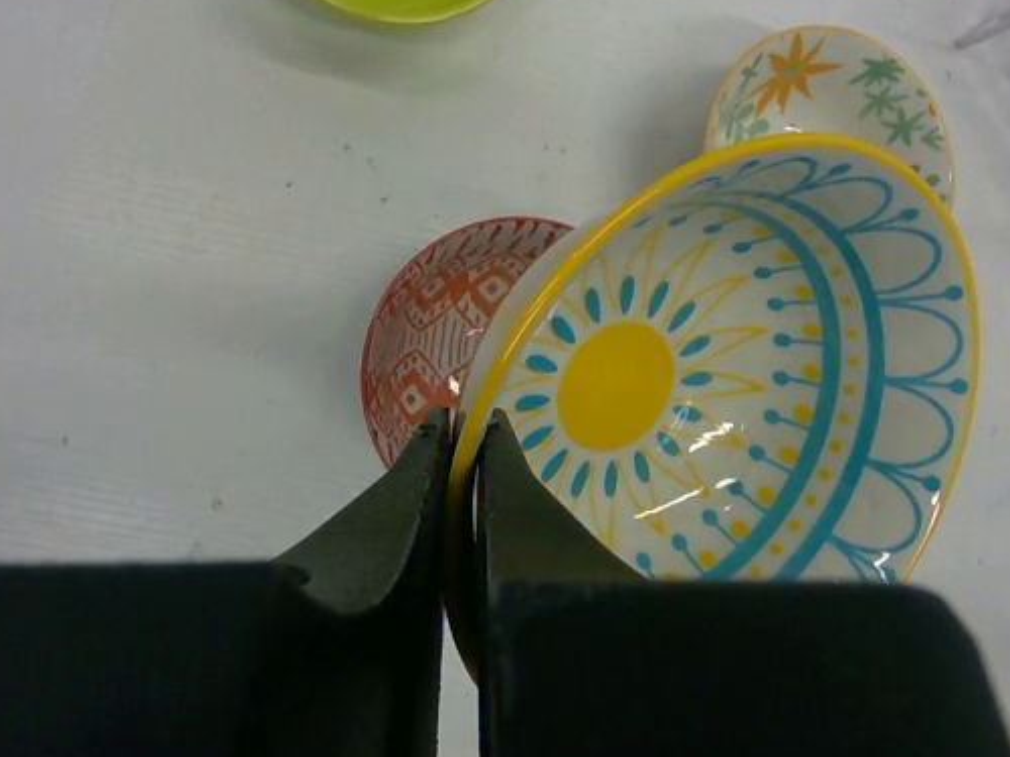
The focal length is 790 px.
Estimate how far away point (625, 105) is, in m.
0.358
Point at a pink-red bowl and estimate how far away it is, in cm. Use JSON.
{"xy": [431, 338], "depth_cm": 31.9}
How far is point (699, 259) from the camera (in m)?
0.169
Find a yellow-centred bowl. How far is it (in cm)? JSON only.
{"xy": [736, 368], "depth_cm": 18.5}
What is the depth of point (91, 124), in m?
0.302
